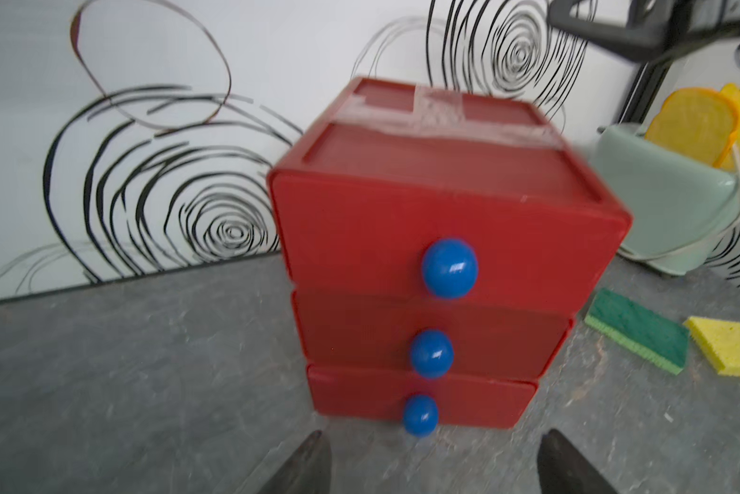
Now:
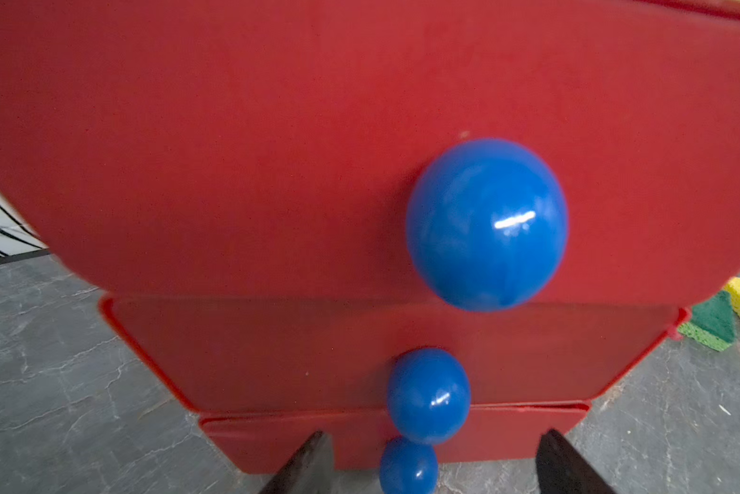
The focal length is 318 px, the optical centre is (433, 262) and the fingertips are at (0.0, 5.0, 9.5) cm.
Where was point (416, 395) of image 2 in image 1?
[424, 350]
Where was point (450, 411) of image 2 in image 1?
[442, 362]
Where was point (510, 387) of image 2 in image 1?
[482, 364]
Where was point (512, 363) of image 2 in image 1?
[480, 341]
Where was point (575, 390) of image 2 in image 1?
[524, 371]
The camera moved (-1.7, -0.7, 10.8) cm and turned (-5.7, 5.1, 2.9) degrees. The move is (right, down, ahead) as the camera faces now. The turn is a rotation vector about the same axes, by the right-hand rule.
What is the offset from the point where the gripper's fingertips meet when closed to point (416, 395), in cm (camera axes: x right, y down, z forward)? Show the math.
Match in image 1: (424, 350)
Lens distortion: small
Without the rotation = (424, 350) rotated by (5.7, -5.1, -2.9) degrees = (400, 318)
Shift in y = 318 − 395 = -77 px
Pixels from centre = 318 − 262 = 56 px
Depth = (focal length × move down − pixels from centre × move ahead) ÷ shift = (318 × (-0.7) − 56 × 10.8) ÷ (-77) = (-222.6 − 604.8) ÷ (-77) = -827.4 ÷ (-77) = 10.7 cm
Right of the camera ≈ -0.6 cm
Down from the camera ≈ 4.2 cm
From the fingertips = (right, down, depth) − fingertips = (-0.6, 4.2, 10.7) − (0.0, 5.0, 9.5) = (-0.6, -0.8, 1.2) cm
Between the fingers? no
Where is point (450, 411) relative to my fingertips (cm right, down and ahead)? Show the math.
Match in image 1: (442, 362)
Lens distortion: small
Without the rotation = (442, 362) rotated by (5.7, -5.1, -2.9) degrees = (418, 328)
Shift in y = 328 − 411 = -83 px
Pixels from centre = 328 − 262 = 66 px
Depth = (focal length × move down − pixels from centre × move ahead) ÷ shift = (318 × (-0.7) − 66 × 10.8) ÷ (-83) = (-222.6 − 712.8) ÷ (-83) = -935.4 ÷ (-83) = 11.3 cm
Right of the camera ≈ 0.6 cm
Down from the camera ≈ 4.9 cm
From the fingertips = (right, down, depth) − fingertips = (0.6, 4.9, 11.3) − (0.0, 5.0, 9.5) = (0.6, -0.1, 1.8) cm
Between the fingers? no
